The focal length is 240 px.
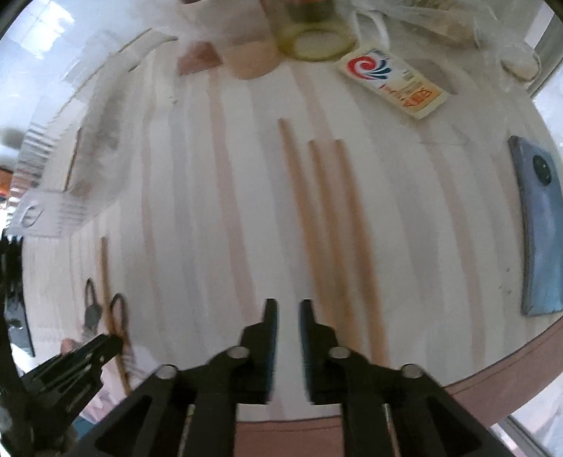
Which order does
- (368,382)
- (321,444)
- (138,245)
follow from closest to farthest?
(368,382) < (321,444) < (138,245)

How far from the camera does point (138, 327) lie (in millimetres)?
175

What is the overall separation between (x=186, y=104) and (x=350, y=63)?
0.159m

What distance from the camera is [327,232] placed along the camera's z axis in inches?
5.76

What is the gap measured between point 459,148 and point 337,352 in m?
0.164

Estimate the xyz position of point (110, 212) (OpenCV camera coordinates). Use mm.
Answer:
(-187, -21, 209)

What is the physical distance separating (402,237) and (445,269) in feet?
0.122

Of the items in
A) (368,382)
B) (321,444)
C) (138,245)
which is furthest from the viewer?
(138,245)

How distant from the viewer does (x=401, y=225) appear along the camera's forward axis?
135mm

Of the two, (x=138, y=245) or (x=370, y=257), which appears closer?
(x=370, y=257)

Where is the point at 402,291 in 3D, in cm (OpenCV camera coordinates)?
(7.4, 3.8, 12.8)

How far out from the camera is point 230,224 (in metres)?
0.165

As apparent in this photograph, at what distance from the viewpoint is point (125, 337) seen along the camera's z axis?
0.178 metres

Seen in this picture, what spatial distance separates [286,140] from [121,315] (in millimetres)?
221

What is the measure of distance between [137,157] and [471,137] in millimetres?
308

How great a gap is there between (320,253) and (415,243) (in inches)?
2.41

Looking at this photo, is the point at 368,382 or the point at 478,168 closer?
the point at 368,382

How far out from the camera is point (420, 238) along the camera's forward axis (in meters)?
0.130

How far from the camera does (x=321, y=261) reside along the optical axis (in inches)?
5.68

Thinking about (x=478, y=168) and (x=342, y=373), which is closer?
(x=342, y=373)

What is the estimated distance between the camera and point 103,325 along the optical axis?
0.189 meters

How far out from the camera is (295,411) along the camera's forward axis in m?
0.130

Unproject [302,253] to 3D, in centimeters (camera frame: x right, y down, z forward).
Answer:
(1.3, 1.6, 14.8)
